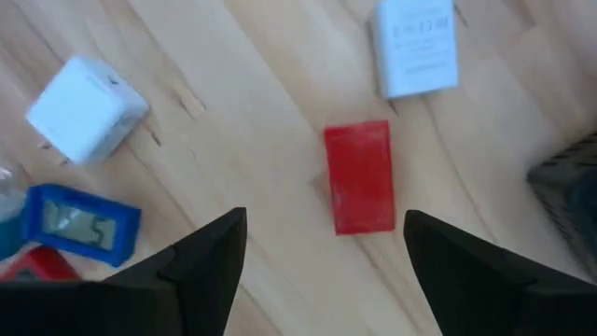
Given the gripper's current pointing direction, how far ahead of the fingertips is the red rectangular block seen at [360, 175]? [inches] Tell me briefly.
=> The red rectangular block seen at [360, 175] is 2.1 in ahead.
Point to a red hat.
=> The camera can't see the red hat from here.
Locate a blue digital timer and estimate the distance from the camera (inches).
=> [79, 222], 7.1 in
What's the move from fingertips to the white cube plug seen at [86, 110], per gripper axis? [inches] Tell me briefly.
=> I'd say 4.7 in to the left, 1.2 in up and 2.3 in forward.
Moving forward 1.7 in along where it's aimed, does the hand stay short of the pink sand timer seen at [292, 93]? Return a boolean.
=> I'd need a view that shows the pink sand timer, and this one doesn't.
